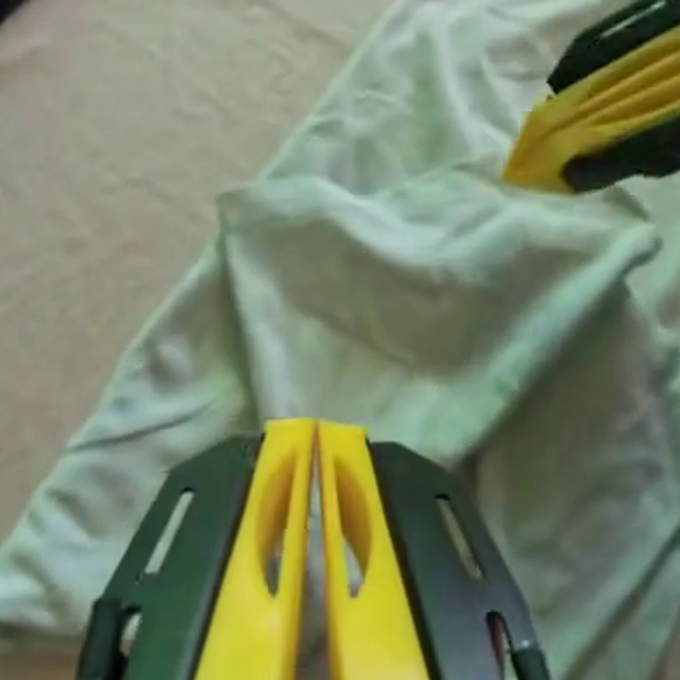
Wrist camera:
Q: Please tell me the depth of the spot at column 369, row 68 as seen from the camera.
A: around 8.8 inches
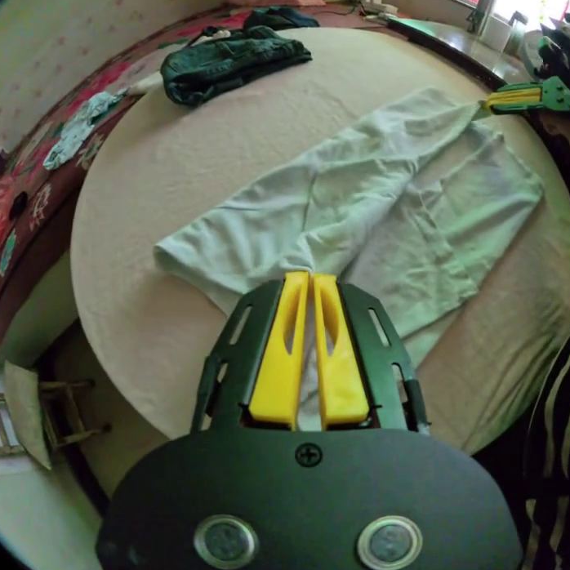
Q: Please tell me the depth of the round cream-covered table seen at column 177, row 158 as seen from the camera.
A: around 10.8 inches
